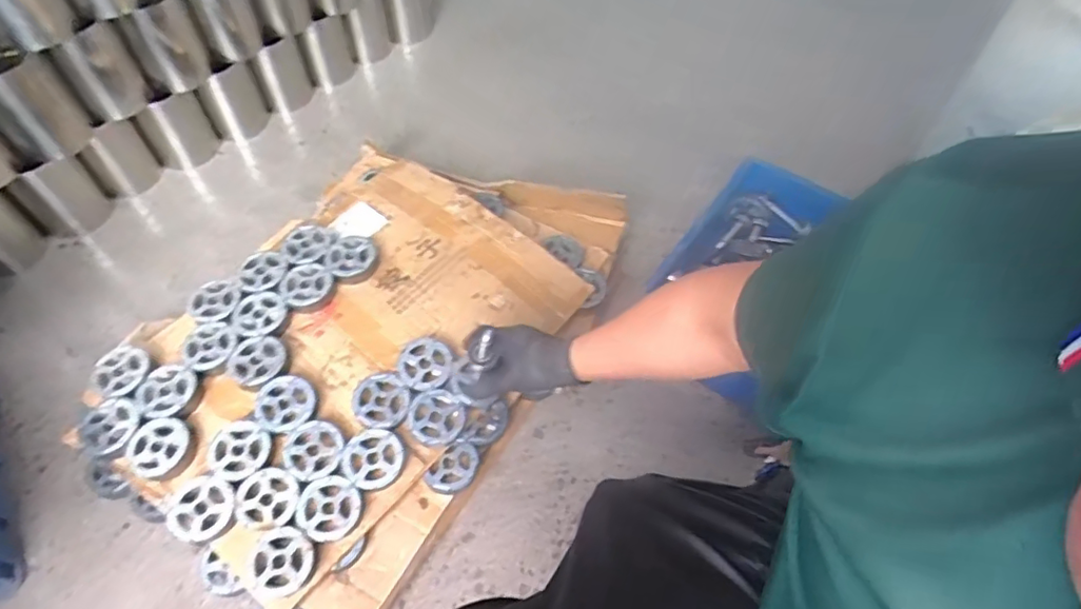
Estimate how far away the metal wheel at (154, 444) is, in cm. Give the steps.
Endpoints: (125, 448), (192, 448)
Real size ≈ 8.9 cm
Size in the image = 192 - 125 = 67 px
Focal length ≈ 600 px
Depth = focal length × real size / size in the image = 600 × 8.9 / 67 = 79.7 cm
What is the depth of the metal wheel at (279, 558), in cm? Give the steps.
Endpoints: (283, 526), (283, 598)
Real size ≈ 8.7 cm
Size in the image = 598 - 526 = 72 px
Depth = focal length × real size / size in the image = 600 × 8.7 / 72 = 72.5 cm
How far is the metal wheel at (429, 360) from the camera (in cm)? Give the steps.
Endpoints: (396, 363), (454, 363)
Real size ≈ 8.3 cm
Size in the image = 454 - 396 = 58 px
Depth = focal length × real size / size in the image = 600 × 8.3 / 58 = 85.9 cm
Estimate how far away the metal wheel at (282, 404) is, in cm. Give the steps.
Endpoints: (255, 404), (317, 404)
Real size ≈ 8.4 cm
Size in the image = 317 - 255 = 62 px
Depth = focal length × real size / size in the image = 600 × 8.4 / 62 = 81.3 cm
